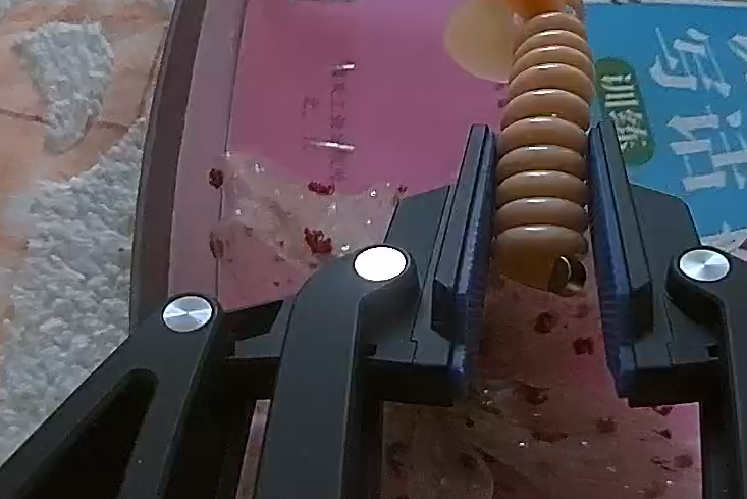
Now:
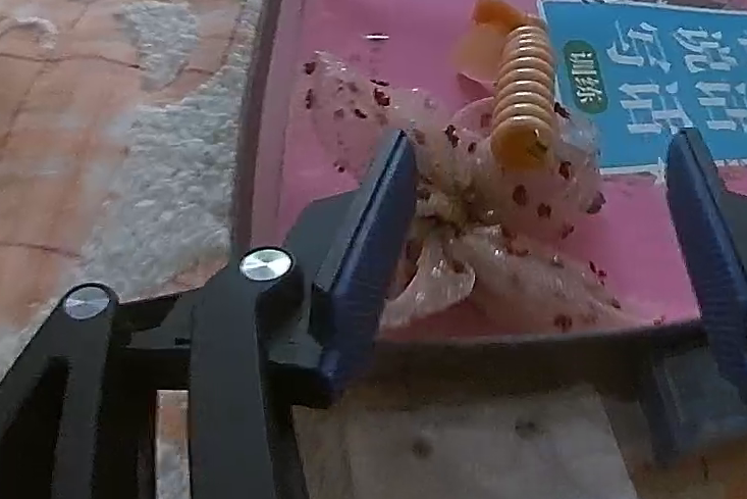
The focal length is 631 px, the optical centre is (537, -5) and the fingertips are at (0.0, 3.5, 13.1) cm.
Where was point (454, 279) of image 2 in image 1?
[467, 484]
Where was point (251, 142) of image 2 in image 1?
[155, 234]
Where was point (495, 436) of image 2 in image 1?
out of view
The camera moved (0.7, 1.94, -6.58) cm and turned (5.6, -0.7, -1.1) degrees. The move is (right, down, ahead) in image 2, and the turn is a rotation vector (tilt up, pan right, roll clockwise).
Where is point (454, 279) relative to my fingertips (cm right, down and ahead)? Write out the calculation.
In image 1: (467, 484)
Lens distortion: too large to triangulate
Depth by eye ≈ 13.3 cm
Right of the camera ≈ -1.9 cm
Down from the camera ≈ 6.5 cm
From the fingertips = (right, down, depth) - fingertips = (-1.9, 6.5, 13.3) - (0.0, 3.5, 13.1) = (-1.9, 3.0, 0.2) cm
Would closing now pinch that exact spot? no
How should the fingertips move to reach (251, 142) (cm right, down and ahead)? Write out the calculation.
In image 1: (155, 234)
Lens distortion: too large to triangulate
Depth by eye ≈ 14.9 cm
Right of the camera ≈ -7.5 cm
Down from the camera ≈ 3.8 cm
From the fingertips = (right, down, depth) - fingertips = (-7.5, 3.8, 14.9) - (0.0, 3.5, 13.1) = (-7.5, 0.3, 1.8) cm
Would closing now pinch that exact spot? no
